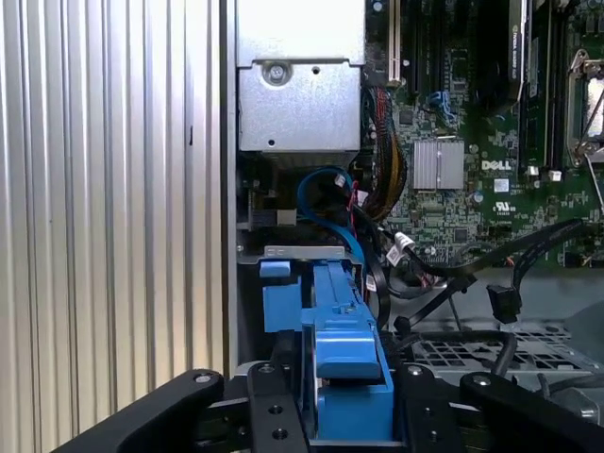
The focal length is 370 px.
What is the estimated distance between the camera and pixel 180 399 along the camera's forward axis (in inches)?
3.72

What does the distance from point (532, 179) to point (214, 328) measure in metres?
0.324

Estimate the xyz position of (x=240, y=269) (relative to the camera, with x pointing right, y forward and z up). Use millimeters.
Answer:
(-34, 204, -21)

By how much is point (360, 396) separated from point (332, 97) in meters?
0.143

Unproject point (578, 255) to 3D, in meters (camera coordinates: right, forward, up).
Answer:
(0.248, 0.332, -0.022)

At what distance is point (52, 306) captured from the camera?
0.364m

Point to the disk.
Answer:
(339,316)

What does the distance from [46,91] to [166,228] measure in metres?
0.174

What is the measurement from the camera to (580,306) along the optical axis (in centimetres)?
35.2

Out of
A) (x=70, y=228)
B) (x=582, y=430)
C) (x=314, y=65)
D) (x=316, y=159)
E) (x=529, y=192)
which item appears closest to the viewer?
(x=582, y=430)

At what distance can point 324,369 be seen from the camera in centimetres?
10.7

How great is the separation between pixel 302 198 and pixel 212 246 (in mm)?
132

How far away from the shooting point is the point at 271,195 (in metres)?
0.245

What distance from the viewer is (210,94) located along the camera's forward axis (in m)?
0.353

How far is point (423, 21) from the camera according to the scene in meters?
0.322

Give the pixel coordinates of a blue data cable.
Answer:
(302, 196)

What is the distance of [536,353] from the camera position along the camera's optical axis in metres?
0.294

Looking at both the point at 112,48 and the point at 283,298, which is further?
the point at 112,48

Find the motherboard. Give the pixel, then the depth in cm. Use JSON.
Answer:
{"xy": [473, 123], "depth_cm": 32.9}

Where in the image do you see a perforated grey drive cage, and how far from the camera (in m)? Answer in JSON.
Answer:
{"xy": [477, 352], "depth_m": 0.297}

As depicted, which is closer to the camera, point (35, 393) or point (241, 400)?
point (241, 400)
